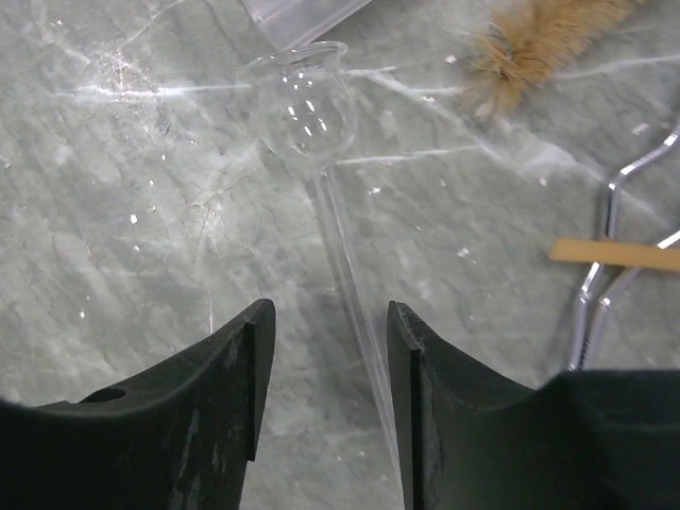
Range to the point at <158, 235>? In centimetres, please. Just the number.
17.1
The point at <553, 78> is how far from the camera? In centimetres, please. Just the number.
14.9
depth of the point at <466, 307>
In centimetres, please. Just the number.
16.7
